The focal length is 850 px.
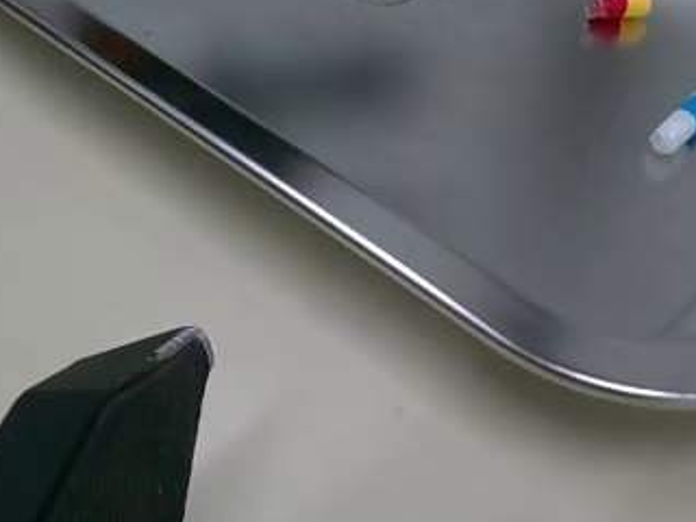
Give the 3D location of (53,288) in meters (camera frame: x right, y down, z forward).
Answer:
(-0.060, 0.006, 0.177)

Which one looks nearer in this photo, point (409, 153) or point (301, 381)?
point (301, 381)

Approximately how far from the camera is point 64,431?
0.233 ft

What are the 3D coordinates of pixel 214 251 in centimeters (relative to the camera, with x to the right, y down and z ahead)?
(-2.8, -0.2, 18.4)

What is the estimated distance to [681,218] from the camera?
0.636ft

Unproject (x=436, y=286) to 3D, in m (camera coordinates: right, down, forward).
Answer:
(0.015, 0.005, 0.146)

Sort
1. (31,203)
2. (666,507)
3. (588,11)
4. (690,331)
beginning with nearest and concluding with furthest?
(666,507) → (690,331) → (31,203) → (588,11)

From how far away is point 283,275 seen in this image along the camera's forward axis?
17.9cm

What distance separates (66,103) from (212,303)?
2.94 inches

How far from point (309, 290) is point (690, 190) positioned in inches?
3.88

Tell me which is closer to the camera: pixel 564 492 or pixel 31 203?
pixel 564 492

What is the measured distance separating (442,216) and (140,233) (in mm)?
67

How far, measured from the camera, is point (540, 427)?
0.505 ft

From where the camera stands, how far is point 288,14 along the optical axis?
0.246 metres

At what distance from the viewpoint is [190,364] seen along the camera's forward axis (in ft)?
0.320

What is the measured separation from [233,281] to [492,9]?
0.128 meters

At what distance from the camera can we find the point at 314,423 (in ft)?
0.510

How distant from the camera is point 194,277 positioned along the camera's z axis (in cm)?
17.9

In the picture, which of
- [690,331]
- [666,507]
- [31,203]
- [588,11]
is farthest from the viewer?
[588,11]

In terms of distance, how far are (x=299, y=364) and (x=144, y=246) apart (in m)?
0.046

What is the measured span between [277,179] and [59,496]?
0.103 m

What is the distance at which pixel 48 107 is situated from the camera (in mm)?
214

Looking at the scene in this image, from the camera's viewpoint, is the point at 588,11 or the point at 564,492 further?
the point at 588,11
